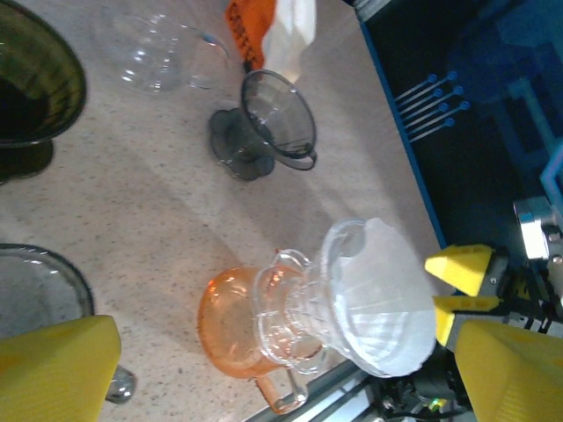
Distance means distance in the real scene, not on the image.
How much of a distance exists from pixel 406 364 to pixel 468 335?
0.142 metres

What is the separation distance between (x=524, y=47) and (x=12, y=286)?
84.6 cm

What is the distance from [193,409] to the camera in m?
0.287

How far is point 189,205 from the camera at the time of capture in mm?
350

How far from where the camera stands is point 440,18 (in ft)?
2.449

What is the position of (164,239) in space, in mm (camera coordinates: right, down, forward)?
(-110, 27, 320)

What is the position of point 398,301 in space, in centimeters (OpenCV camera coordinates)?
(8.6, 6.7, 25.1)

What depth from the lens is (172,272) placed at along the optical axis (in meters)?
0.314

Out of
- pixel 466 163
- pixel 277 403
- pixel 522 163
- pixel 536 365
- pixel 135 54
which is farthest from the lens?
pixel 466 163

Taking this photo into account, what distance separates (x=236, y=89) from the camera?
454mm

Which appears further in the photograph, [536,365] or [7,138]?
[7,138]

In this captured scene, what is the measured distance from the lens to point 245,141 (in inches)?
14.48

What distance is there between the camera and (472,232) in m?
0.720

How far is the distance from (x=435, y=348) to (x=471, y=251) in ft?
0.636

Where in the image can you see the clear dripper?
(303, 308)

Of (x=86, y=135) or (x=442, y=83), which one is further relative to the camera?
(x=442, y=83)

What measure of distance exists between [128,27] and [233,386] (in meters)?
0.388

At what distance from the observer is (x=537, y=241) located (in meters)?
0.262
